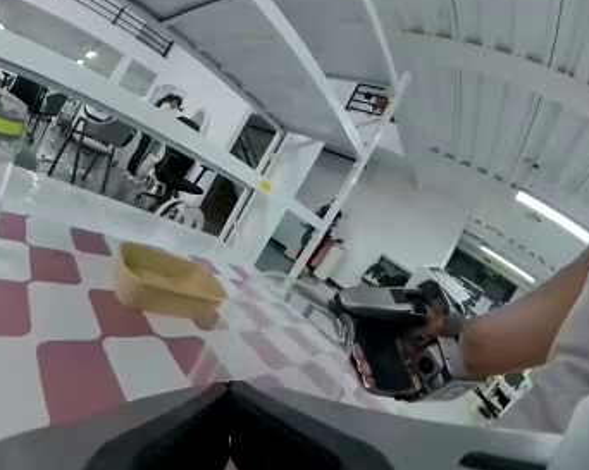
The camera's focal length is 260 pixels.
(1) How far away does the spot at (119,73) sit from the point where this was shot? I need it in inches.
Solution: That's 179.2in.
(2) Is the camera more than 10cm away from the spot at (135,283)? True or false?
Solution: true
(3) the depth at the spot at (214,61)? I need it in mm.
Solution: Roughly 1068mm.
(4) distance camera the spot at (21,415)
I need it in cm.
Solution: 8.3cm or so.
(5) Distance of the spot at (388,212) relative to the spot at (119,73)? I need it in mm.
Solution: It comes to 6382mm.
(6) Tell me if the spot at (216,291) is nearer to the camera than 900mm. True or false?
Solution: true
